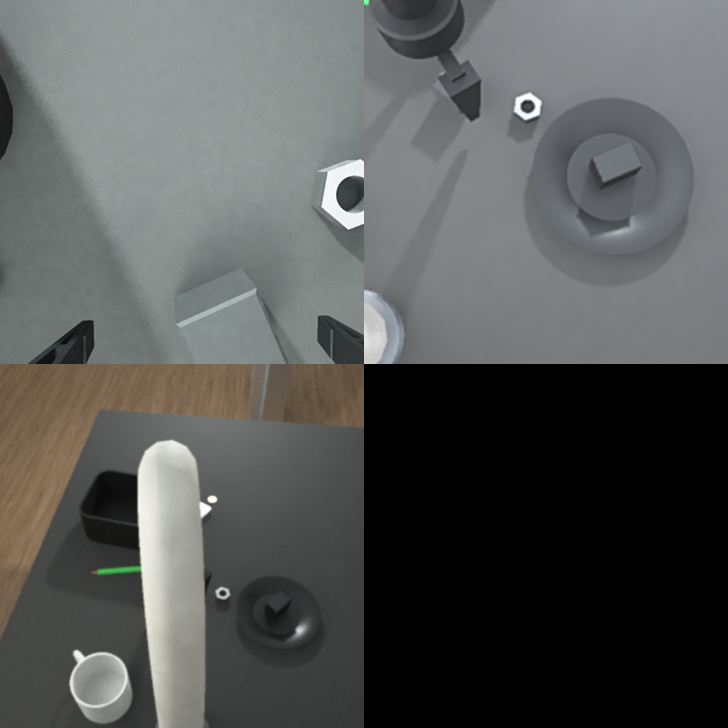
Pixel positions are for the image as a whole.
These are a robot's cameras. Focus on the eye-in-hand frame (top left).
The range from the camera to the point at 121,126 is 0.169 meters.
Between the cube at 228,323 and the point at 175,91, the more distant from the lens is the point at 175,91.
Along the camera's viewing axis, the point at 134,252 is 0.171 meters out.
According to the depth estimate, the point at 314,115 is 0.172 meters from the camera.
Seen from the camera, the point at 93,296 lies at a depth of 0.171 meters.
